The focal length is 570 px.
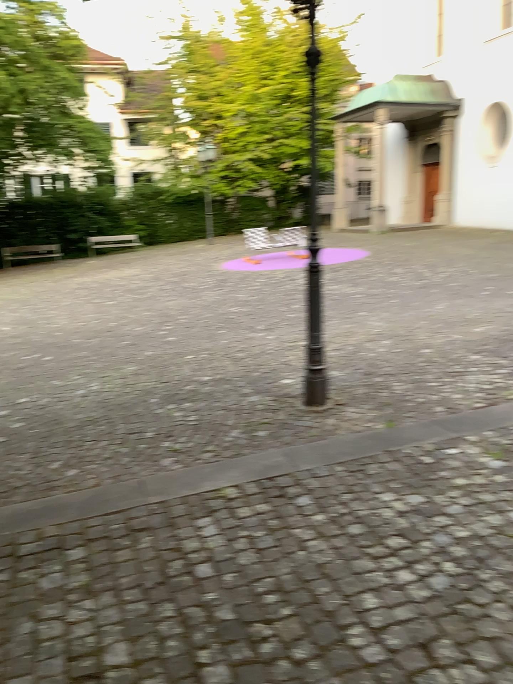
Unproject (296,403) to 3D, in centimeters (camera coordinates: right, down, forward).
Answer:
(32, 52, 462)

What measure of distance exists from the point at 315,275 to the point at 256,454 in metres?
1.50

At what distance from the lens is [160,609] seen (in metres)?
2.20

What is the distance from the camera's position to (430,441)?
139 inches

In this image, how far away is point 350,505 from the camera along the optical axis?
285cm

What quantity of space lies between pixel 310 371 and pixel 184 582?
95.1 inches

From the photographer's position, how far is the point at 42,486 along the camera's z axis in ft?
11.9

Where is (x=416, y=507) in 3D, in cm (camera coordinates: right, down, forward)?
(77, 82, 277)

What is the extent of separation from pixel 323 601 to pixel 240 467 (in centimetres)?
133

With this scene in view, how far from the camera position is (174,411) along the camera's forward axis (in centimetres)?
470

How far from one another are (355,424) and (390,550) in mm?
1601

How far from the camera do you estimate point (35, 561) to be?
2.56 meters

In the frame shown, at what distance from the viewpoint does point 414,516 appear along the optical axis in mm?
2701

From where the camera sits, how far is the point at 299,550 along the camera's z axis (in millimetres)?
2498

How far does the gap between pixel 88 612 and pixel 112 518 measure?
69cm

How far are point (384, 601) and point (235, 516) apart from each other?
90 centimetres

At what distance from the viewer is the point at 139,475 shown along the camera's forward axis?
3.60 metres

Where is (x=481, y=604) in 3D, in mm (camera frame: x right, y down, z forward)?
(822, 971, 2096)
